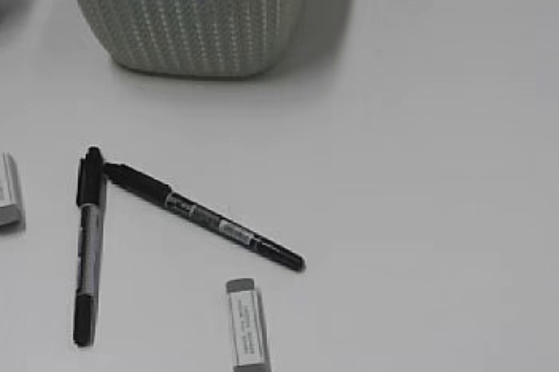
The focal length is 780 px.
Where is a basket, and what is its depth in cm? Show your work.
Position in the image: (227, 27)
Opposite edges: (83, 12), (299, 12)
Apparent span = 299 - 83 = 216 px
Real span ≈ 13.5 cm
Distance = focal length · real span / apparent span = 780 · 13.5 / 216 = 48.8 cm
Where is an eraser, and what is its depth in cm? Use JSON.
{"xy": [253, 369], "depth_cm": 38.2}
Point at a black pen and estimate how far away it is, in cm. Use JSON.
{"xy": [126, 177], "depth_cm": 46.3}
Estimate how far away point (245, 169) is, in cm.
47.5
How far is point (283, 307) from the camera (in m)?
0.414
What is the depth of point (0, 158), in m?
0.467
